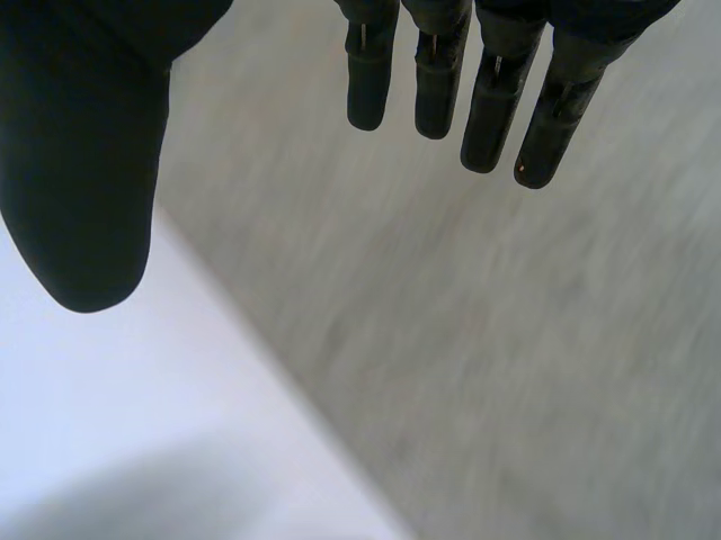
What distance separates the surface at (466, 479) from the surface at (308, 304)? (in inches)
Straight line: 13.1 in.
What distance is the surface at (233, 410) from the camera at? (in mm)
538 mm.
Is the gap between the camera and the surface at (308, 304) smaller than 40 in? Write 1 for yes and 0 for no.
1
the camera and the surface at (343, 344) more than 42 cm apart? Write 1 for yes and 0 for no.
1
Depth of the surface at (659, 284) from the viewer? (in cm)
Maybe 53.9 cm.
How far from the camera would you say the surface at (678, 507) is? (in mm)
514 mm, roughly.
